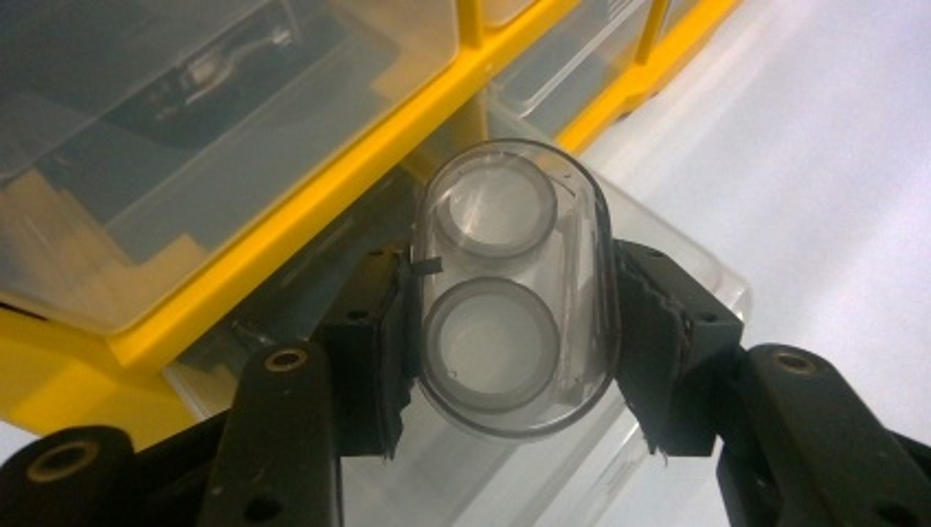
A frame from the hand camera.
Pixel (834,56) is 0 cm above the table.
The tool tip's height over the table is 11 cm.
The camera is 22 cm above the table.
